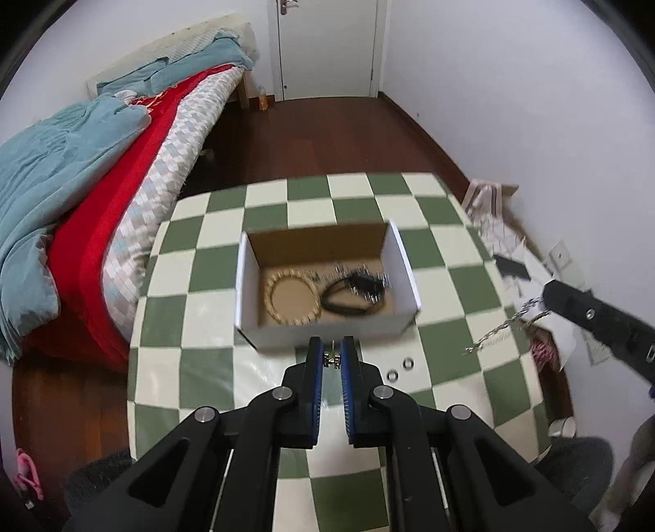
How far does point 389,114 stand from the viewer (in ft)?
5.308

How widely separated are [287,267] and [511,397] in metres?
0.351

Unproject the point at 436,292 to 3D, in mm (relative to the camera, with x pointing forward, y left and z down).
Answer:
(316, -143, 20)

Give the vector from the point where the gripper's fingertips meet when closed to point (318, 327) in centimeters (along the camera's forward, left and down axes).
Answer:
(9.9, 1.0, 1.1)

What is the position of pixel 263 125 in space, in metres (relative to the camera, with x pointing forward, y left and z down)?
(1.474, 0.459, -1.057)

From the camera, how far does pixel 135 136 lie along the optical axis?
0.495 m

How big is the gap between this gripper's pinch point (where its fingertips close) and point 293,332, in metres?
0.110

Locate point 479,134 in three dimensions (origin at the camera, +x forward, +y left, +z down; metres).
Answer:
(0.866, -0.691, -0.661)

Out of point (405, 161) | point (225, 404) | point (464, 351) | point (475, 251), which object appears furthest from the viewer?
point (405, 161)

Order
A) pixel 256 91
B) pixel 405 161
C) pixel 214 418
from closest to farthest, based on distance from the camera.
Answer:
pixel 214 418 → pixel 405 161 → pixel 256 91

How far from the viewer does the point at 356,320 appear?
0.738 ft

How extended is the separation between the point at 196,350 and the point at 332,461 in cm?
20.3

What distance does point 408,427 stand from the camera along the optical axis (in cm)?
6.2

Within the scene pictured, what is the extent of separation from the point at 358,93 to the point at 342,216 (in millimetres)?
2110

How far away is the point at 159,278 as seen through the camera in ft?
1.048

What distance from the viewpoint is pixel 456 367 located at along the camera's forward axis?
0.859 feet

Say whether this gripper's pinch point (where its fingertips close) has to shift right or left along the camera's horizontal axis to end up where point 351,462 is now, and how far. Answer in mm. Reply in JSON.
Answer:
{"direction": "right", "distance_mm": 23}

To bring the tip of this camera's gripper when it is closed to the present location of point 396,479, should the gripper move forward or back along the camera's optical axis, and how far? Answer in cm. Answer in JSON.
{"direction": "back", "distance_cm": 8.2}

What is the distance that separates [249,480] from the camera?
44mm

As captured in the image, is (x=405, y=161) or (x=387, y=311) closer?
(x=387, y=311)

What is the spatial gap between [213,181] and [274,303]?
1110 mm

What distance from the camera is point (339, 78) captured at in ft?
5.418

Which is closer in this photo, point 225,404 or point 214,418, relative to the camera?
point 214,418

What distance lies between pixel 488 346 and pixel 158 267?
49.5cm

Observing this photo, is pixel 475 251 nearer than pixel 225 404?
No

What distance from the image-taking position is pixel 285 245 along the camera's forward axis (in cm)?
30.0

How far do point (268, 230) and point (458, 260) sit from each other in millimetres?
275
